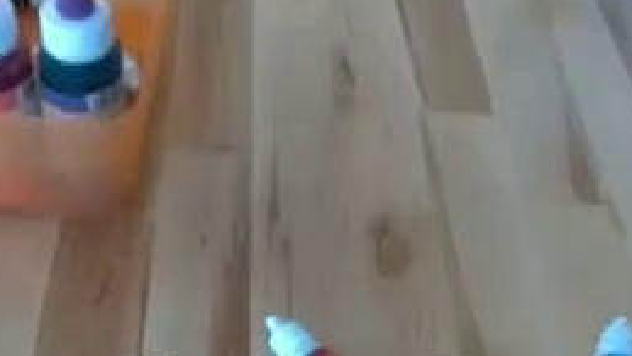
The surface at 564,218 lies at a distance from the surface at 616,152 of about 0.063 m.
By my estimate, the surface at 106,201 is 0.358 m from the camera.
Measured from the camera, the farther of the surface at 50,49 and the surface at 518,259 is the surface at 518,259.
